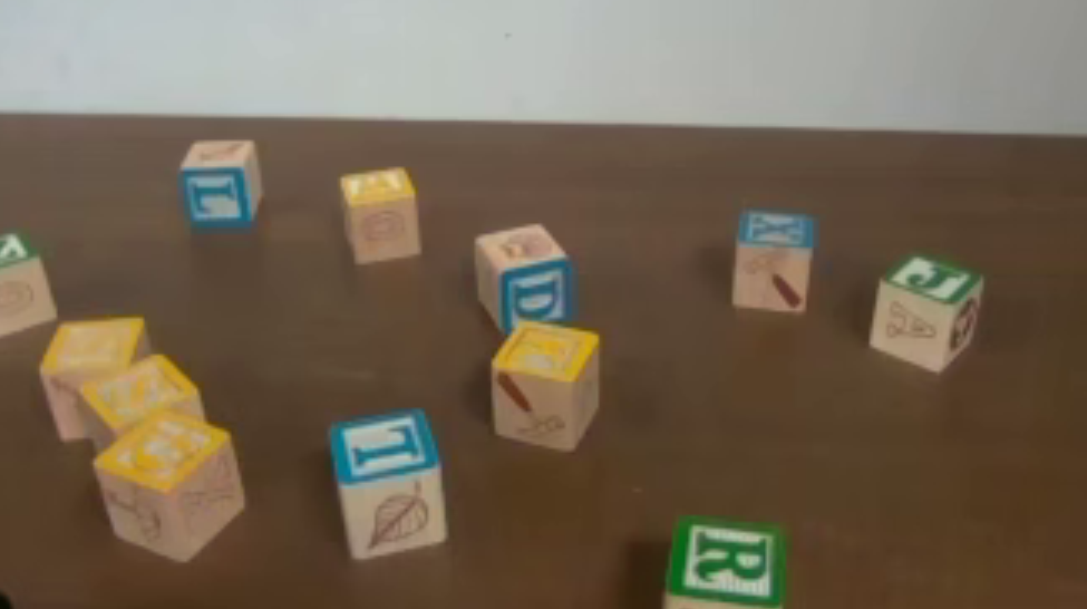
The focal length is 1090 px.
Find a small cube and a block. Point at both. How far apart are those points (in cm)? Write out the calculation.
Small cube: at (924, 316), depth ≈ 40.7 cm
Block: at (724, 597), depth ≈ 28.0 cm
Offset in the image plane ≈ 11.6 cm
Depth offset = 40.7 - 28.0 = 12.7 cm
Total distance = √(offset in the image plane² + depth offset²) = √(11.6² + 12.7²) = 17.2 cm
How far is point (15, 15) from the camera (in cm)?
62.5
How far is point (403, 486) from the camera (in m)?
0.33
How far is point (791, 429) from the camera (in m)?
0.39
